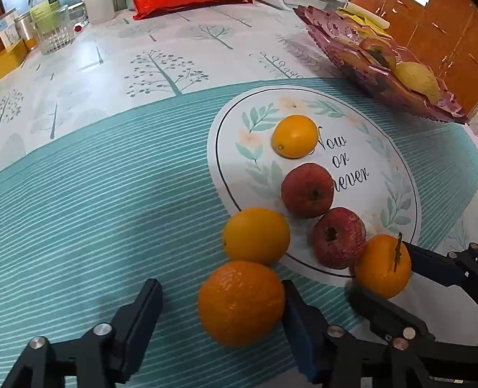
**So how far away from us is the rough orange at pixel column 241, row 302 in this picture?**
8.4 cm

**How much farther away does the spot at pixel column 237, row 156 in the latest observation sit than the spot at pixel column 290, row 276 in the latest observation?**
4.1 cm

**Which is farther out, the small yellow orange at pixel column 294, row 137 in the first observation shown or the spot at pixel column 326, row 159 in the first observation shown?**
The spot at pixel column 326, row 159 in the first observation shown

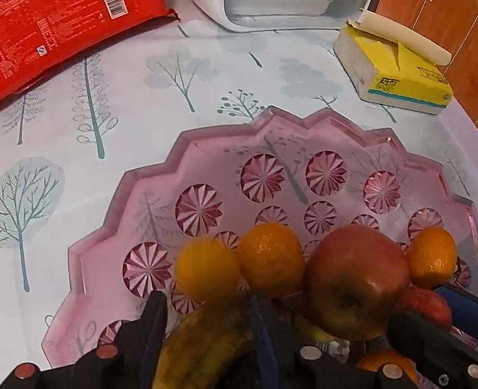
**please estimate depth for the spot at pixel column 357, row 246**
13.5 cm

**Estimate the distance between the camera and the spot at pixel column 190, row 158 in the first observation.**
16.5 cm

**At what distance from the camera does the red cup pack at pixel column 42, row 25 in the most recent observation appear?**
21.1 cm

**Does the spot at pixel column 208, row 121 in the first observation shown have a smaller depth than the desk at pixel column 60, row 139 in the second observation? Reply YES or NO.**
YES

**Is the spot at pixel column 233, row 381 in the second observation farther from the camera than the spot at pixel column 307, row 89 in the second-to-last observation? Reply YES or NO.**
NO

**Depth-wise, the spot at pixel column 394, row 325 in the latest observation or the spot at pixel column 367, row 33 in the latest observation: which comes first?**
The spot at pixel column 394, row 325 in the latest observation

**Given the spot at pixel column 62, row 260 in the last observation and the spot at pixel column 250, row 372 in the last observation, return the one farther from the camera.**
The spot at pixel column 62, row 260 in the last observation

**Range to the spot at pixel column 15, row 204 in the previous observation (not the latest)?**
12.7 cm

